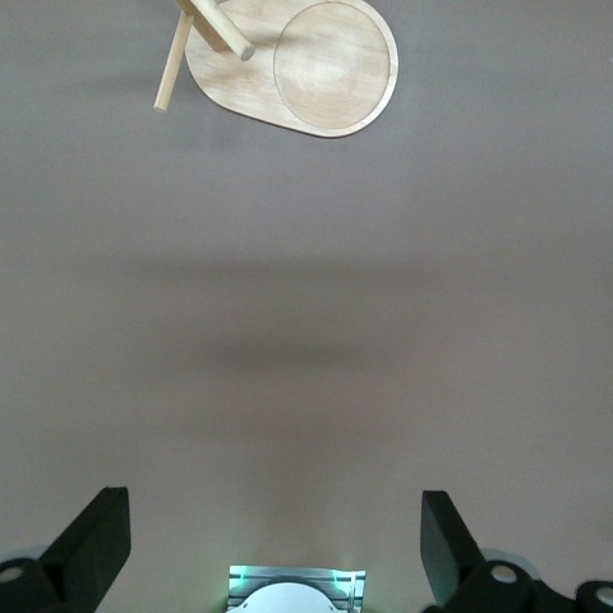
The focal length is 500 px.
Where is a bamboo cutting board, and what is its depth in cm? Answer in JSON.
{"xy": [318, 77], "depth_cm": 49.8}
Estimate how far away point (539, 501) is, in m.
0.674
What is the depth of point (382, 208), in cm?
54.8
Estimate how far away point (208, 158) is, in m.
0.528
